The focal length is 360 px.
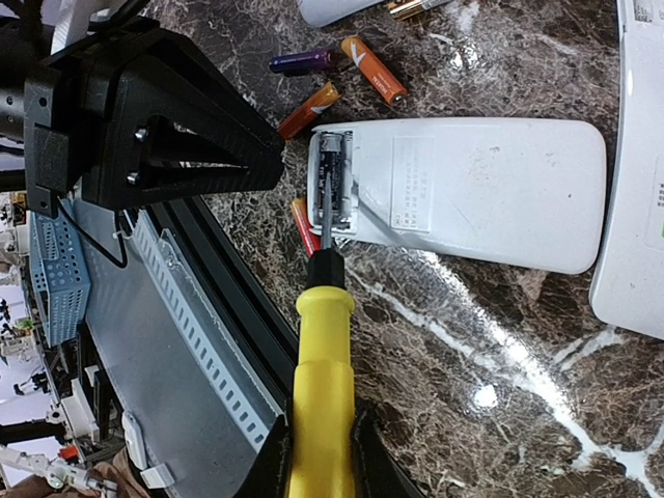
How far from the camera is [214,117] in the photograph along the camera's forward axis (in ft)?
0.415

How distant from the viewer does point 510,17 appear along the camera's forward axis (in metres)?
0.112

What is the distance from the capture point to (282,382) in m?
0.230

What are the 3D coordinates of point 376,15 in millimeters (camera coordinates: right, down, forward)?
(27, -117, 150)

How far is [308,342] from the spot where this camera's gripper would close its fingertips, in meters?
0.026

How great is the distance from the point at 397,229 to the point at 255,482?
109 mm

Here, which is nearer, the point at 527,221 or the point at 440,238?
the point at 527,221

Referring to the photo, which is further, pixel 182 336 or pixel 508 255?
pixel 182 336

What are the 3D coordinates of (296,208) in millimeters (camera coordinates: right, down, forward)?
(-14, -22, 188)

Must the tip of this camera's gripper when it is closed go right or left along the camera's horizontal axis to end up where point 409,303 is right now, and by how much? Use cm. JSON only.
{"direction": "right", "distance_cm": 4.1}

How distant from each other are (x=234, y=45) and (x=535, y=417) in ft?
0.936

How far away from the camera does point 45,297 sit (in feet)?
2.137

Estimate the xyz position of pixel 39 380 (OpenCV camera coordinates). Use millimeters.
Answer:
(-2568, 1190, 2372)

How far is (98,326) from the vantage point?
0.532 m

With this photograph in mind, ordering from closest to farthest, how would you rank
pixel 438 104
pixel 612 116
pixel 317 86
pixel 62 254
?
pixel 612 116 → pixel 438 104 → pixel 317 86 → pixel 62 254

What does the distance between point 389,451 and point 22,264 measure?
11.354ft

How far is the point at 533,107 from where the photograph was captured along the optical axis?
0.115m

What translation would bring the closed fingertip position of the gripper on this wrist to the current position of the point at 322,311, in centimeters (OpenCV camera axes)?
(0.0, -3.3, 1.1)

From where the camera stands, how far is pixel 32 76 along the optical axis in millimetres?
76

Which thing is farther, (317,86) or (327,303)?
(317,86)

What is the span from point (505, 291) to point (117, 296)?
46.0cm

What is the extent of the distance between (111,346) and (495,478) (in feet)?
1.818

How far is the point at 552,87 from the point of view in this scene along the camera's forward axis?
0.108 meters

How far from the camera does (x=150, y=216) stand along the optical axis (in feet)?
1.073

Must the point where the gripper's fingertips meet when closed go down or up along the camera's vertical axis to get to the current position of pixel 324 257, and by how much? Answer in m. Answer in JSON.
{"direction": "up", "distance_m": 0.049}

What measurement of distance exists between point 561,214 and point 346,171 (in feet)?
0.302

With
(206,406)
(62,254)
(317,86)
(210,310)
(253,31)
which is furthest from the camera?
(62,254)
